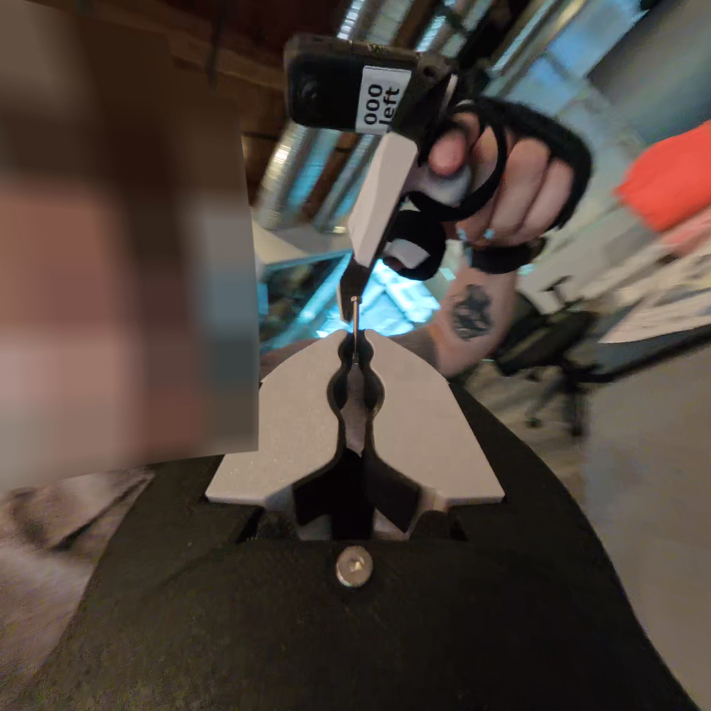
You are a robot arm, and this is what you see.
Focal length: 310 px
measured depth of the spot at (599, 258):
3.9 metres.
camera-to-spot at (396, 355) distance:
0.1 metres.
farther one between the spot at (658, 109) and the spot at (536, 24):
The spot at (536, 24).
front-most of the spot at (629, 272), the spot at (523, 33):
The spot at (629, 272).
